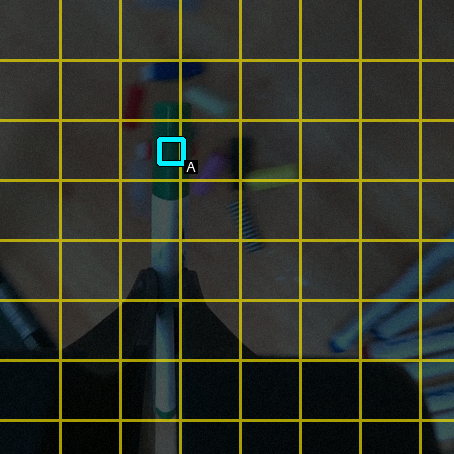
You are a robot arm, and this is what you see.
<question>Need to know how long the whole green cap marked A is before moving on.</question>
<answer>about 3.0 cm</answer>
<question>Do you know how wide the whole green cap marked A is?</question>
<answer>about 1.2 cm</answer>
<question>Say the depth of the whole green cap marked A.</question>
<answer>about 12.7 cm</answer>
